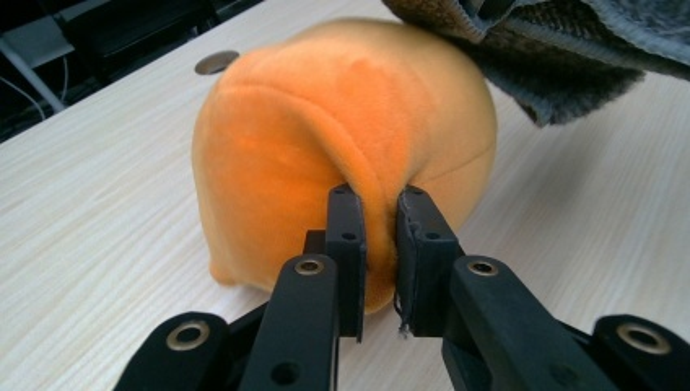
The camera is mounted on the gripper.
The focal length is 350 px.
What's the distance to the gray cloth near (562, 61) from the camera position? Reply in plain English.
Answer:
Looking through the camera, the gray cloth near (562, 61) is about 5.6 in away.
